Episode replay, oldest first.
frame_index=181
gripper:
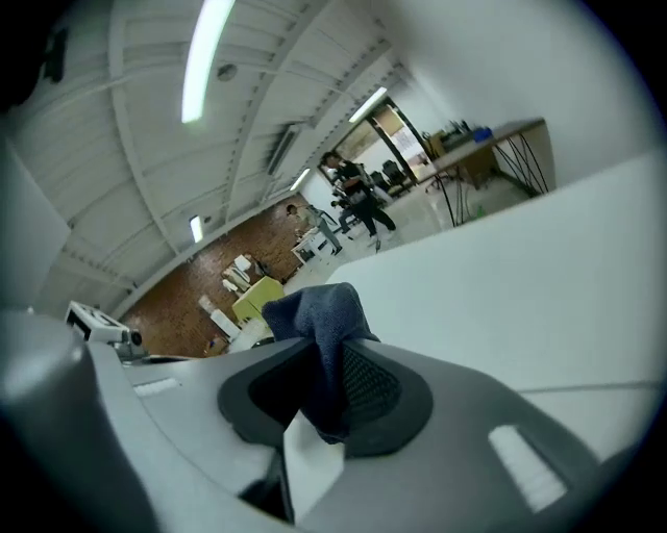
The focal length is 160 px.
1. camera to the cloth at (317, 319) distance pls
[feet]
about 0.3 ft
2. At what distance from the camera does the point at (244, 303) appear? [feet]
about 7.5 ft
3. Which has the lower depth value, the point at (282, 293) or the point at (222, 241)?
the point at (282, 293)
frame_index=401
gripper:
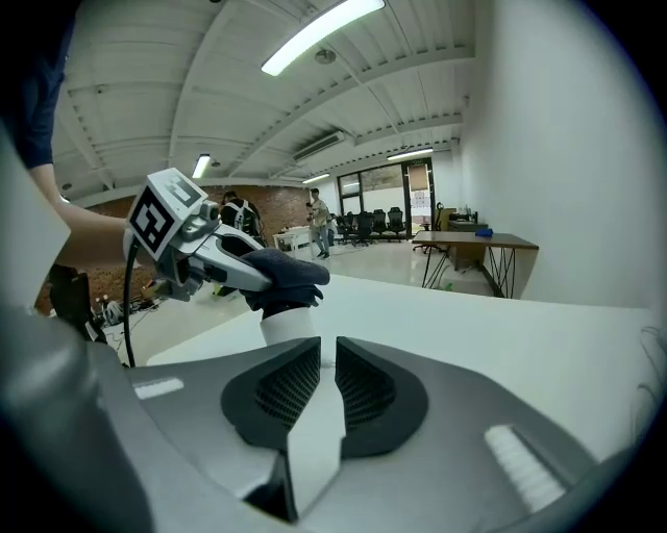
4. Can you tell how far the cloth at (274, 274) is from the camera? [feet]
about 0.6 ft
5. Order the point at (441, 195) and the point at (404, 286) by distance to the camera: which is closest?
the point at (404, 286)
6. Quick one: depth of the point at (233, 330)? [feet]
about 1.0 ft
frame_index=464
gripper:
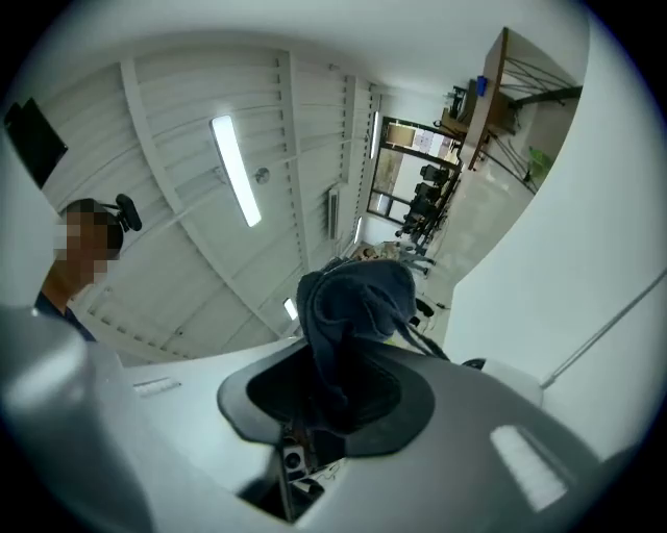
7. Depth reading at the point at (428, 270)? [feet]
about 11.3 ft
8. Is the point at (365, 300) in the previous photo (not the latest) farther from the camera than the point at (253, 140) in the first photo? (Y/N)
N
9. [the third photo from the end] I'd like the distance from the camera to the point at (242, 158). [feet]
about 7.7 ft
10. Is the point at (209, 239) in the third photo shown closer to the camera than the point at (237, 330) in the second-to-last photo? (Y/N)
N
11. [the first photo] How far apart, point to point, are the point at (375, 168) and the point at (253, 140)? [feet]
about 11.9 ft
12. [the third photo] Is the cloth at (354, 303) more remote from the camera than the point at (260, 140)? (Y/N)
N
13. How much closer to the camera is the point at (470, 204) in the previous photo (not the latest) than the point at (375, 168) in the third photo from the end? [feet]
6.4 ft
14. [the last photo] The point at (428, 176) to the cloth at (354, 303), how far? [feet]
about 17.3 ft
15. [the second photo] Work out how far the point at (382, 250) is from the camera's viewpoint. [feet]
about 12.9 ft
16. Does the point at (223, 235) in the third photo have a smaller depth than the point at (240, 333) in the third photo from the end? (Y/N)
Y
